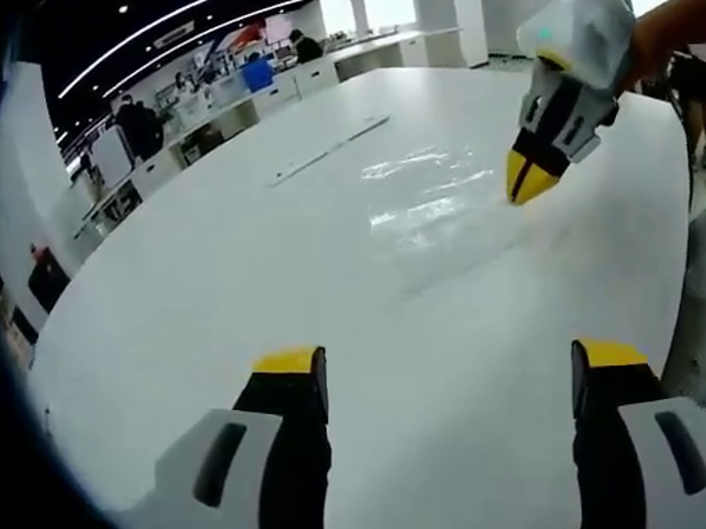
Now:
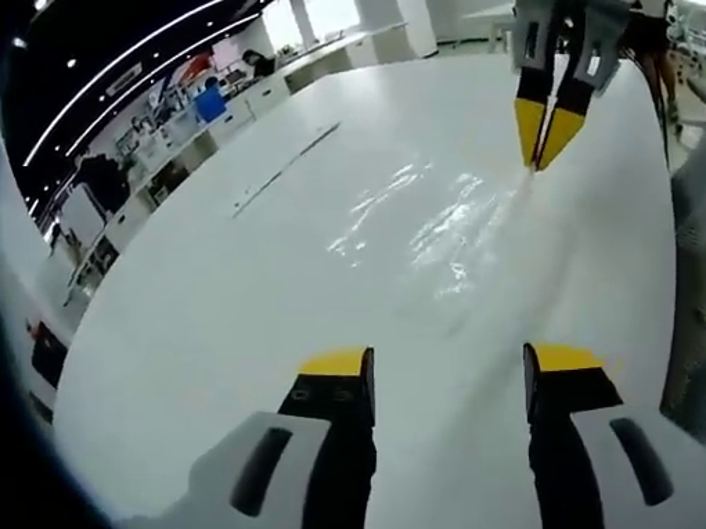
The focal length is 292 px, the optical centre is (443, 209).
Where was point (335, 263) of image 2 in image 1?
[360, 247]
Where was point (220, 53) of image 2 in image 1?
[273, 27]
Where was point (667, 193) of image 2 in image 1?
[684, 233]
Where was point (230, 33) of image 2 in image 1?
[285, 10]
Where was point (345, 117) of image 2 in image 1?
[390, 112]
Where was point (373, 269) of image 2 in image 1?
[395, 258]
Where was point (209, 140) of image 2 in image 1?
[251, 110]
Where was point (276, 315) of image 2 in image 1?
[295, 284]
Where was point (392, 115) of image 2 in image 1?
[435, 119]
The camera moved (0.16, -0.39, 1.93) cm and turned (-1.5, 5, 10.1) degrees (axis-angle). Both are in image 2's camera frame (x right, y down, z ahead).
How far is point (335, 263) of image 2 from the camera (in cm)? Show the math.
Same point in image 1: (360, 247)
Lens distortion: small
With the camera's turn undone = (360, 247) rotated by (1.5, -5, -10.1) degrees = (340, 257)
Shift in y = 257 - 263 = -6 px, too small to triangulate
Depth by eye ≈ 27.3 cm
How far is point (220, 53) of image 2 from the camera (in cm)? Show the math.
Same point in image 1: (273, 27)
Lens distortion: too large to triangulate
Depth by eye ≈ 448.1 cm
